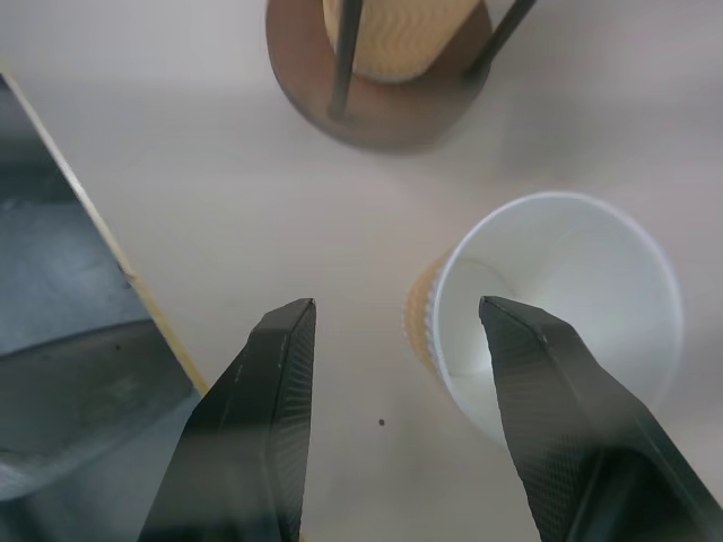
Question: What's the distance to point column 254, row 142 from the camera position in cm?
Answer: approx. 20.7 cm

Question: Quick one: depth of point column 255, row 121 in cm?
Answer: approx. 20.8 cm

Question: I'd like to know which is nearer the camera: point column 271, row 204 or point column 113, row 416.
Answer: point column 271, row 204

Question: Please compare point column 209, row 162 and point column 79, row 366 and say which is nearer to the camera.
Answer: point column 209, row 162

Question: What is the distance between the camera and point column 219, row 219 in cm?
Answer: approx. 20.3 cm

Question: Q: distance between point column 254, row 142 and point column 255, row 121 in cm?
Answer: approx. 1.0 cm

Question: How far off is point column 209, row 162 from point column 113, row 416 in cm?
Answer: approx. 23.8 cm

